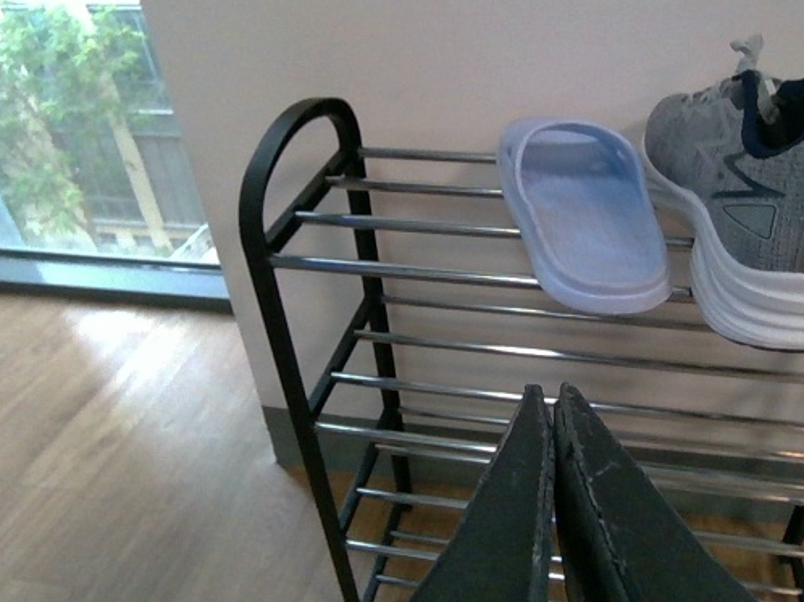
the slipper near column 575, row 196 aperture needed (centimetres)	9
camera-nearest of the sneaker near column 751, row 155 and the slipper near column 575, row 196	sneaker
